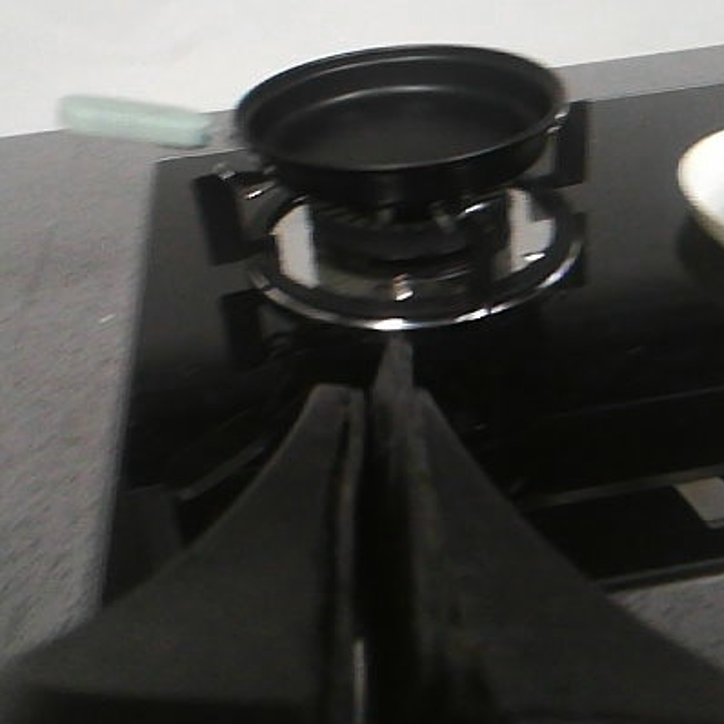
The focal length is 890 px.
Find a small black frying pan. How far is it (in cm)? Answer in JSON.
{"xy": [412, 124], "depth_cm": 48.8}
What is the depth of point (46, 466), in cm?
36.0
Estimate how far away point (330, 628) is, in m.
0.067
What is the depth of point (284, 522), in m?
0.081
